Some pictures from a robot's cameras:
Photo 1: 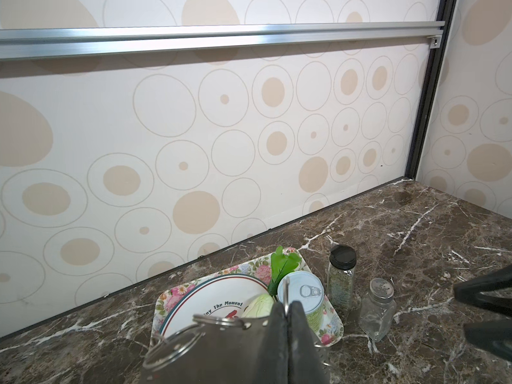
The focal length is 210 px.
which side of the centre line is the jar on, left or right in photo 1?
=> right
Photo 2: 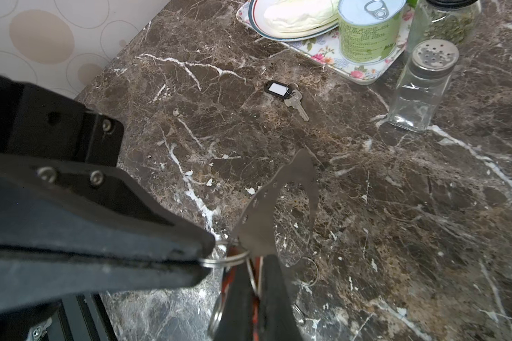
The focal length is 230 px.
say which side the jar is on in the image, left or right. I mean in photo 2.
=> right
